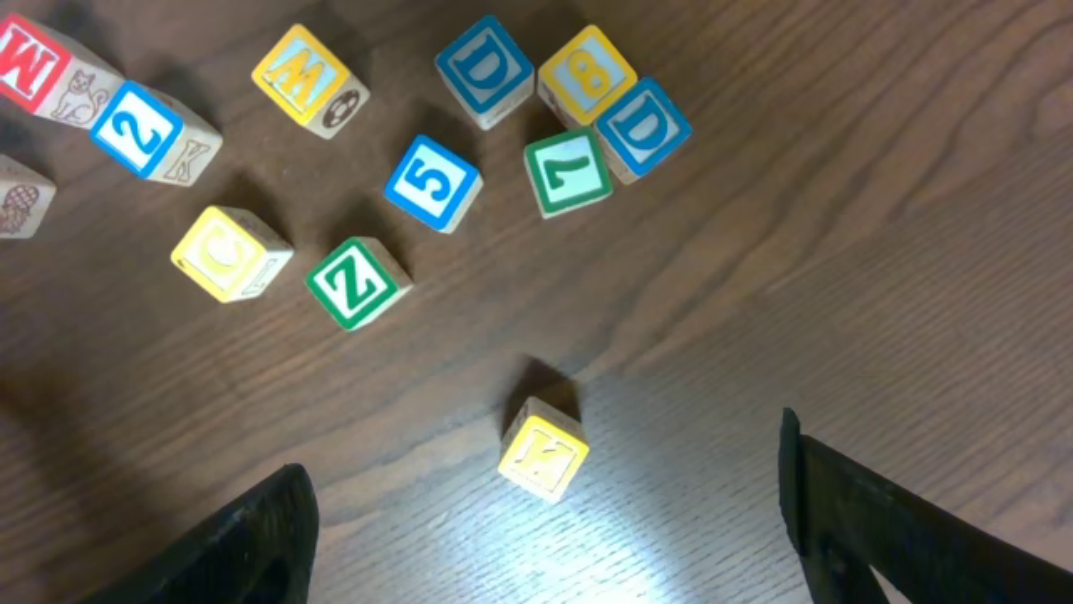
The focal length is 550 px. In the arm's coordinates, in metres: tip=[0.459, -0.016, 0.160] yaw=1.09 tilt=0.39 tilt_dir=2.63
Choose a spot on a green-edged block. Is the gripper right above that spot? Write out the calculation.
Green-edged block: pixel (564, 158)
Where the gripper would land: (528, 359)
Offset right in the picture ~ 0.015 m
Offset up in the picture ~ 0.089 m
Picture right, in the arm's axes = (cos(yaw), sin(yaw)) = (cos(1.09), sin(1.09)) = (0.462, 0.887)
Picture up, in the arm's axes = (-sin(yaw), cos(yaw)) = (-0.887, 0.462)
Move = offset right * picture right + offset up * picture up = 0.015 * (0.462, 0.887) + 0.089 * (-0.887, 0.462) = (-0.072, 0.054) m
Target = tip + move = (0.459, -0.016) + (-0.072, 0.054) = (0.387, 0.038) m
Length of the move = sqrt((-0.072)**2 + 0.054**2) = 0.090 m
Lined up (within 0.02 m)? 0.090 >= 0.02, so no
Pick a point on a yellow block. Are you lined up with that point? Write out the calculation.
Yellow block: pixel (299, 74)
Where the gripper would land: (528, 359)
Offset right in the picture ~ -0.093 m
Offset up in the picture ~ 0.122 m
Picture right, in the arm's axes = (cos(yaw), sin(yaw)) = (cos(1.09), sin(1.09)) = (0.462, 0.887)
Picture up, in the arm's axes = (-sin(yaw), cos(yaw)) = (-0.887, 0.462)
Move = offset right * picture right + offset up * picture up = -0.093 * (0.462, 0.887) + 0.122 * (-0.887, 0.462) = (-0.151, -0.026) m
Target = tip + move = (0.459, -0.016) + (-0.151, -0.026) = (0.308, -0.042) m
Length of the move = sqrt((-0.151)**2 + (-0.026)**2) = 0.153 m
Lined up (within 0.02 m)? 0.153 >= 0.02, so no
